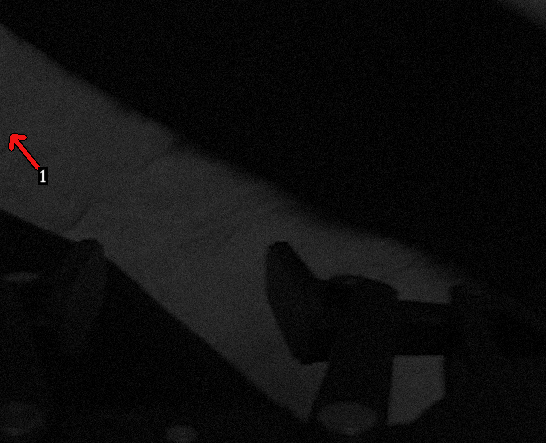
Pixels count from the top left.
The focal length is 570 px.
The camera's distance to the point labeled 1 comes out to 26.2 centimetres.
